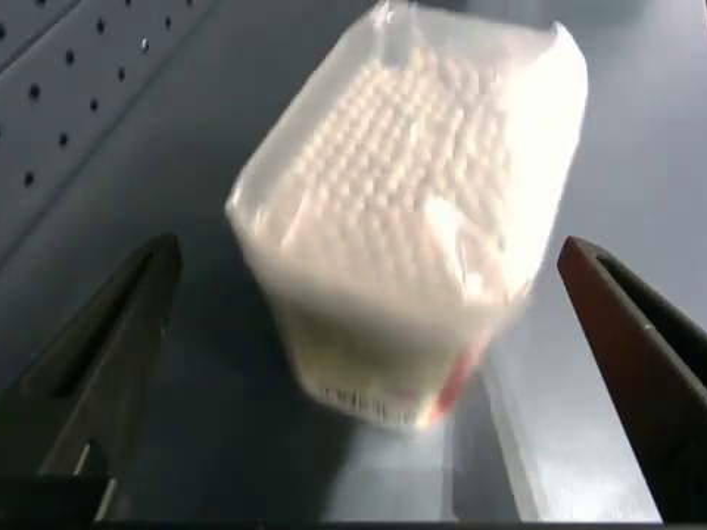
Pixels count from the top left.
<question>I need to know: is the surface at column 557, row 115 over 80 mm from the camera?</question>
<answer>Yes.</answer>
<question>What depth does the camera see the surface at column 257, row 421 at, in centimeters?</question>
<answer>15.1 cm or so.</answer>
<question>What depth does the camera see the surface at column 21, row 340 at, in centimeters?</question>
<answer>Somewhere near 16.9 cm.</answer>
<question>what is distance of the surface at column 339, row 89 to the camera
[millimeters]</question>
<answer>Somewhere near 108 mm.</answer>
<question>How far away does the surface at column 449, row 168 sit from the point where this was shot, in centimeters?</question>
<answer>About 9.7 cm from the camera.</answer>
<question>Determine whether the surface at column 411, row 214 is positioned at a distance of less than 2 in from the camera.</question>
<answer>No.</answer>
